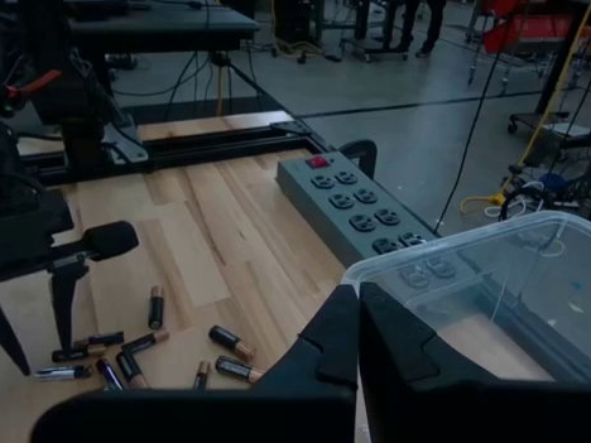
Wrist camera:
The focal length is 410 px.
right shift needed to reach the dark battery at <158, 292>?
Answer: No
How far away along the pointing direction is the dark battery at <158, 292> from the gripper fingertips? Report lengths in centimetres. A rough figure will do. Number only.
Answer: 29
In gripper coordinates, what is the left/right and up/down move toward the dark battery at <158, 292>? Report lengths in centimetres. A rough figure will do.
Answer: 17 to the left; 16 down
